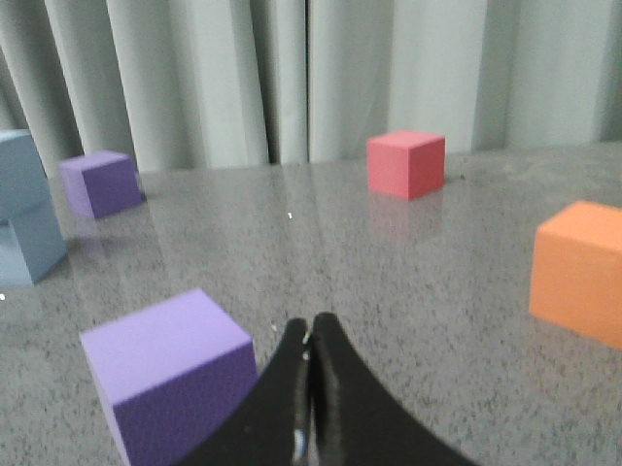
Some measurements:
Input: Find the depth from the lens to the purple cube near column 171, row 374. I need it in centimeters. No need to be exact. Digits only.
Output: 19
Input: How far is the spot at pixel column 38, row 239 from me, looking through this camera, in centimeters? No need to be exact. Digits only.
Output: 42
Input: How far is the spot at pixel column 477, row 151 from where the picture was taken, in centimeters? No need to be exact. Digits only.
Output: 66
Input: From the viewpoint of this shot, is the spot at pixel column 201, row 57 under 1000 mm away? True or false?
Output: true
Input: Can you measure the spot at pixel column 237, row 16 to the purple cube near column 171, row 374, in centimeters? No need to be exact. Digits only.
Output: 54
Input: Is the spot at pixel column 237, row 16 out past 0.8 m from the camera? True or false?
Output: false
